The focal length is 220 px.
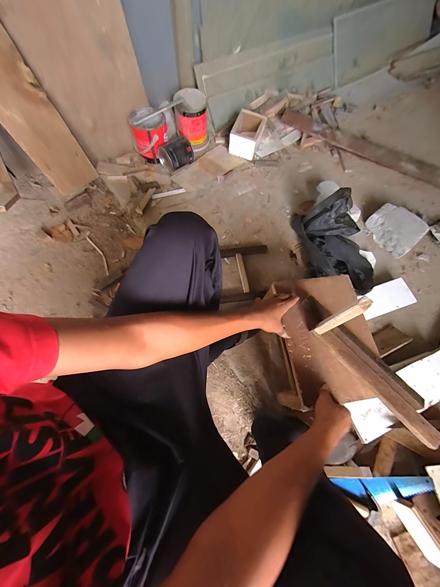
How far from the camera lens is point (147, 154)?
1.007 meters

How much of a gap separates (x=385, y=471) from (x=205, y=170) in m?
1.241

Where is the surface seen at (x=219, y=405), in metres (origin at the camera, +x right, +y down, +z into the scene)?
(0.000, 0.363, 0.727)

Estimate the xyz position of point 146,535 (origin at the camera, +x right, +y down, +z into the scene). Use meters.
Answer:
(-0.104, 0.340, 0.314)

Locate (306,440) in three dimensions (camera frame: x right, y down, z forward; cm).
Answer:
(14.5, 24.6, 37.5)

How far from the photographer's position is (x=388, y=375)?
505mm

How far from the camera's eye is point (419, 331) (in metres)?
0.801

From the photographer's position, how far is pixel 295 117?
1186 mm

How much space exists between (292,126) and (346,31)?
2.253 ft

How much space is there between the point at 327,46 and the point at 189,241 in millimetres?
1674

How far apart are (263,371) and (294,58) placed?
1.588 m

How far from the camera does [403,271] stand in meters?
0.894

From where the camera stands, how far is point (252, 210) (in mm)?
983

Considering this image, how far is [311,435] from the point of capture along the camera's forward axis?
1.247 ft

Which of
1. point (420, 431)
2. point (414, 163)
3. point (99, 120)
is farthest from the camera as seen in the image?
point (414, 163)

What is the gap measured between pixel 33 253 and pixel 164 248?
33.75 inches

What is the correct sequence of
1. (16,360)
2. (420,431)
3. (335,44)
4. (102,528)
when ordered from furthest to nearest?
(335,44) → (420,431) → (102,528) → (16,360)

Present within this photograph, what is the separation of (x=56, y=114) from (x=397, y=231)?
4.421 feet

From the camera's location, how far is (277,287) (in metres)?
0.607

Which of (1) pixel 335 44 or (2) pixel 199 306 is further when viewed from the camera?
(1) pixel 335 44

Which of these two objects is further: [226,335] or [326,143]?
[326,143]

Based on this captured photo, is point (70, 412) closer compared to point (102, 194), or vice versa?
point (70, 412)

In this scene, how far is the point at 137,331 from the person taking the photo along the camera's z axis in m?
0.307
